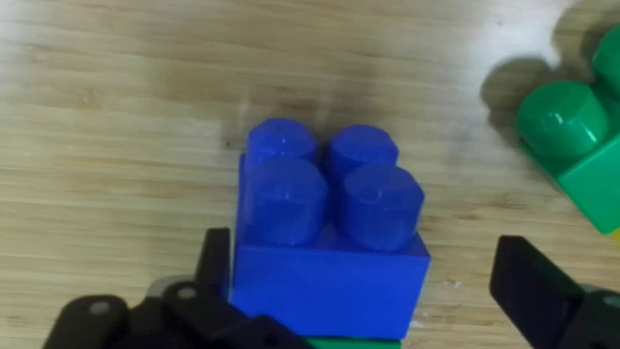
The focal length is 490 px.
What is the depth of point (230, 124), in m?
0.198
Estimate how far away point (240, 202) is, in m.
0.182
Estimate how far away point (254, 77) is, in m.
0.188
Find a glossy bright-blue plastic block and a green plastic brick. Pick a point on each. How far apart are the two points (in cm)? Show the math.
Glossy bright-blue plastic block: pixel (332, 258), depth ≈ 15.5 cm
Green plastic brick: pixel (612, 130), depth ≈ 17.2 cm
Difference in the image plane ≈ 10.9 cm
Depth difference = 17.2 − 15.5 = 1.7 cm
Total distance = √(difference in the image plane² + depth difference²) = √(10.9² + 1.7²) = 11.0 cm
